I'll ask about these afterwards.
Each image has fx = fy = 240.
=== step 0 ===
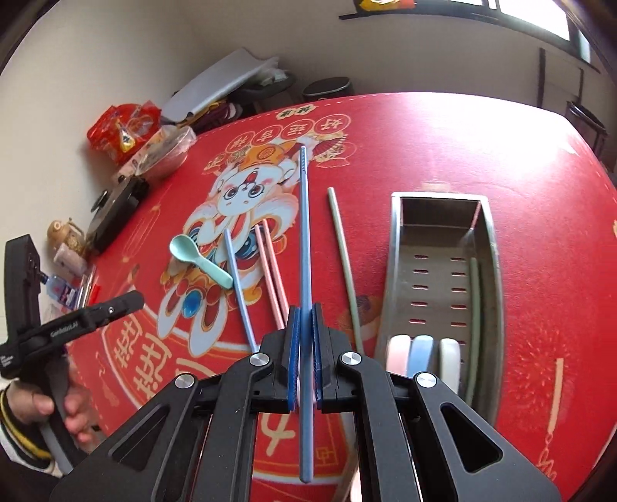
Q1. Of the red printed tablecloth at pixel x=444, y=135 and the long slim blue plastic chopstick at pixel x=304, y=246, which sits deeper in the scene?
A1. red printed tablecloth

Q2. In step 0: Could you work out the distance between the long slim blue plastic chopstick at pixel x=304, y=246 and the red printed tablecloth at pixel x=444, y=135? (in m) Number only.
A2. 0.314

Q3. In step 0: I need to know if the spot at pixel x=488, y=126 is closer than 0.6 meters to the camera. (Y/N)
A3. Y.

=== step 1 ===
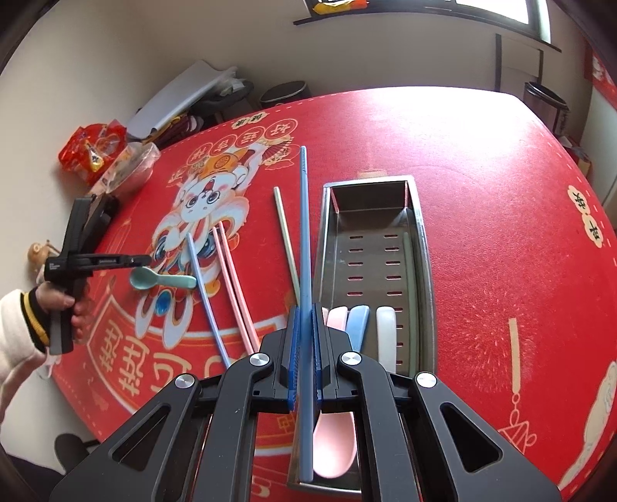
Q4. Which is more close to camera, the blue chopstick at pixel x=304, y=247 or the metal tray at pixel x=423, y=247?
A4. blue chopstick

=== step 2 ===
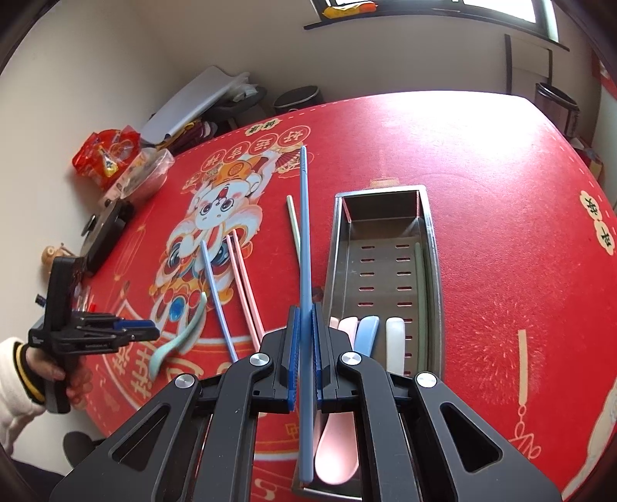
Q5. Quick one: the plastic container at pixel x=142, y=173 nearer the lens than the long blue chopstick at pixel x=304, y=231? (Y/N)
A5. N.

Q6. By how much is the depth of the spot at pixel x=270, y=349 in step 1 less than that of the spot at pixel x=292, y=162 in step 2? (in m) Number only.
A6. 0.299

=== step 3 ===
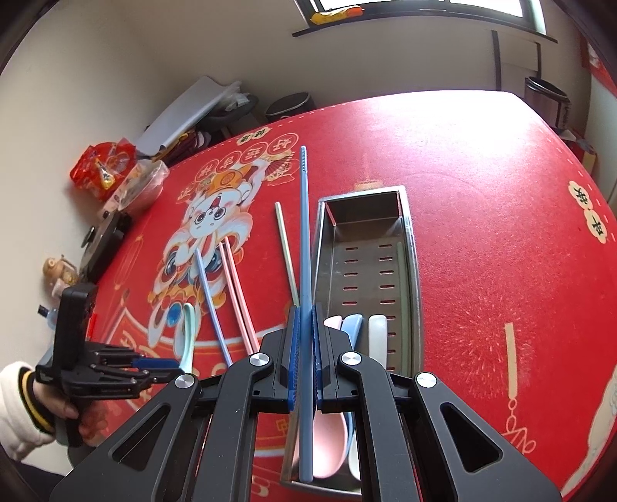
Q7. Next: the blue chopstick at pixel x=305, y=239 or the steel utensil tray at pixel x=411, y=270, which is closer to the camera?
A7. blue chopstick

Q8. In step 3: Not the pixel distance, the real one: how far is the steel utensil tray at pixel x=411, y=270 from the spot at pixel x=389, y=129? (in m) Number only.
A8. 0.302

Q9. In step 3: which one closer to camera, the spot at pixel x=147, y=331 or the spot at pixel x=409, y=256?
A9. spot at pixel x=409, y=256

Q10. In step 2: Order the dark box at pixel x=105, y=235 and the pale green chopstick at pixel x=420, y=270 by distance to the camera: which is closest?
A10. pale green chopstick

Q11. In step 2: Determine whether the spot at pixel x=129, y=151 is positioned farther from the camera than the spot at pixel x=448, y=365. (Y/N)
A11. Y.

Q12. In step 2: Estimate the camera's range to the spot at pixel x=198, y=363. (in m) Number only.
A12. 0.243

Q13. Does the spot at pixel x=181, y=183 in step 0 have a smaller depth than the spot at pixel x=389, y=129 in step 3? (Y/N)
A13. N.

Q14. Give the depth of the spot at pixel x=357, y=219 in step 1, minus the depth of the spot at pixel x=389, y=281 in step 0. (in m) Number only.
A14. 0.093

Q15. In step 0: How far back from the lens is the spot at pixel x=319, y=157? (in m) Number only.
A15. 0.345

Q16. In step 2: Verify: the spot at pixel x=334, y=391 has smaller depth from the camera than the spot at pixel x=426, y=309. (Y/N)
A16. Y.

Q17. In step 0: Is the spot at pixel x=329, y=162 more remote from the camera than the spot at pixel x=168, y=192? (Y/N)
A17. N.

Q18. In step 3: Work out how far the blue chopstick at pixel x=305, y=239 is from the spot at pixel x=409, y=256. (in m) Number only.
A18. 0.094

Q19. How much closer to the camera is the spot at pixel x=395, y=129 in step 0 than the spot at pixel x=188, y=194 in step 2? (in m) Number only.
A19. 0.142

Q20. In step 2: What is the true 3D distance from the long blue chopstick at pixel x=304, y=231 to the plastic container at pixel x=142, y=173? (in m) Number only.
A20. 0.642

